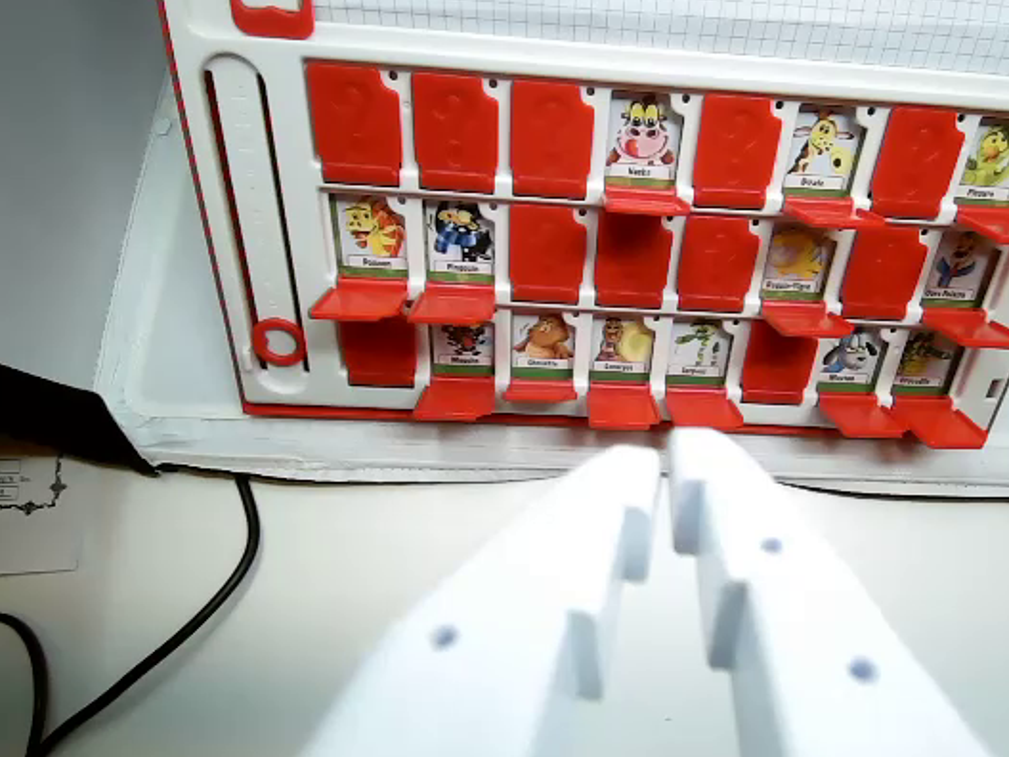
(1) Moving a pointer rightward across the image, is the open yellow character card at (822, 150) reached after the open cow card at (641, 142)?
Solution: yes
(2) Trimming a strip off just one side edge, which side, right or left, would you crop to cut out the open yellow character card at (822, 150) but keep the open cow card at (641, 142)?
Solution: right
